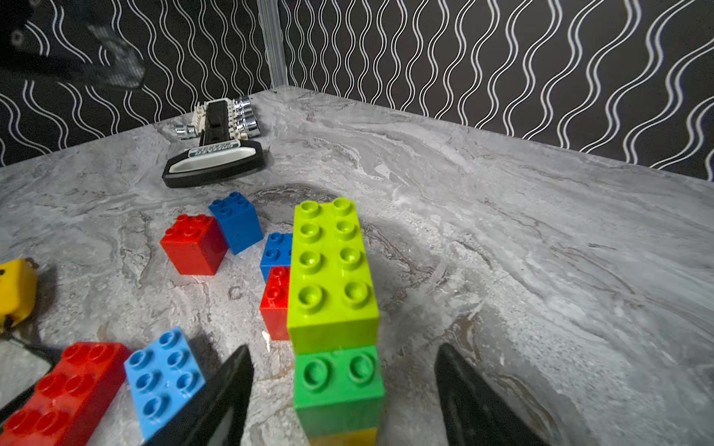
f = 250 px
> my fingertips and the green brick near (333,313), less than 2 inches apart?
yes
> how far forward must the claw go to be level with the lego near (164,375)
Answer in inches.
1.1
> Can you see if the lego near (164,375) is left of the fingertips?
yes
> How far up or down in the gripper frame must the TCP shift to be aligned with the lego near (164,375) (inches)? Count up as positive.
-2.1
